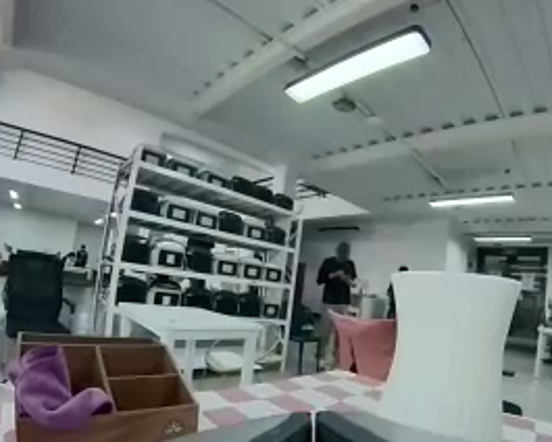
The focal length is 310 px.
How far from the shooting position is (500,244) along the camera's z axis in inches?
176.30

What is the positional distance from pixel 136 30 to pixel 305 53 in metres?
1.418

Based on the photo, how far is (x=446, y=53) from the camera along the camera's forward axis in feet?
6.920

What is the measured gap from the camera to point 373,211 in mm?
4778

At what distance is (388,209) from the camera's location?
470.7 centimetres

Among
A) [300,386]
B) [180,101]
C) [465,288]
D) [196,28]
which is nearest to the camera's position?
[465,288]

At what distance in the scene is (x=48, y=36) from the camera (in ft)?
7.980

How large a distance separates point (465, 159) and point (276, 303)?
3.005 meters

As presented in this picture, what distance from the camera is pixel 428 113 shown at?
2.937m

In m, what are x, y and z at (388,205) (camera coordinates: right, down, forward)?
(1.748, -0.268, 4.728)

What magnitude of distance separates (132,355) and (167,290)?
8.133ft

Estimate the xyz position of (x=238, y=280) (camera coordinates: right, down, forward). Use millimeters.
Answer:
(-387, 599, 3152)

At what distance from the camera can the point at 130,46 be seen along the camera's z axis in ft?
8.587

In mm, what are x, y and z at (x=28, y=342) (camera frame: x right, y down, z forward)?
(-289, 130, 300)

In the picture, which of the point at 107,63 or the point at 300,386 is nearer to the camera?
the point at 300,386

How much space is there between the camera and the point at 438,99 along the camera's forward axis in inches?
104.99

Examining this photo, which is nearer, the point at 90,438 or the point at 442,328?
the point at 442,328

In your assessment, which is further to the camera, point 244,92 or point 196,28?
point 244,92

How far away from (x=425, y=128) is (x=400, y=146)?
41.4 centimetres

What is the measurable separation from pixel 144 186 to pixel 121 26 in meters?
1.485

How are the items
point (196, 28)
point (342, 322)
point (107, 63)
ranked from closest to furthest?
point (342, 322), point (196, 28), point (107, 63)

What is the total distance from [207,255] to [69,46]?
240.9 centimetres

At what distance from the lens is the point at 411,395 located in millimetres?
139
